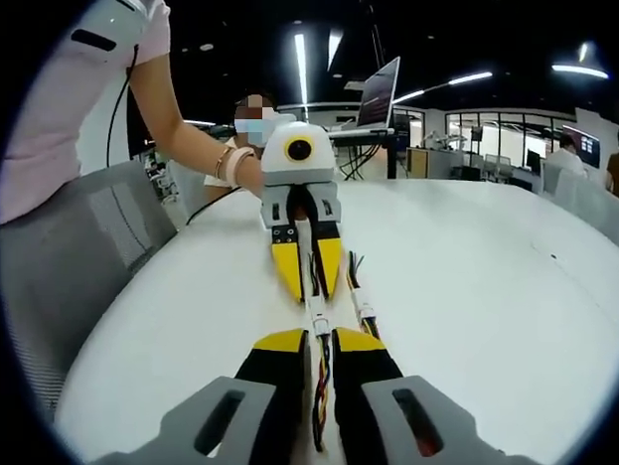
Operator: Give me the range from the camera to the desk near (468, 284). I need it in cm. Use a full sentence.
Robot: The depth of the desk near (468, 284) is 15 cm.
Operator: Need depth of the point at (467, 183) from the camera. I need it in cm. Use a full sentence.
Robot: The point at (467, 183) lies at roughly 58 cm from the camera.
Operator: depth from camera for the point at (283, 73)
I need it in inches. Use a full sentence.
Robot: The estimated depth of the point at (283, 73) from the camera is 139 in.
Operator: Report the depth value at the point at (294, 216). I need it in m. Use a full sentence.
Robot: The point at (294, 216) is at a depth of 0.24 m.
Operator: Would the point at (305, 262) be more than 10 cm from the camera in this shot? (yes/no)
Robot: Yes
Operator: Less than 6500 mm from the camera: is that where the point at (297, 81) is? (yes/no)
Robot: Yes
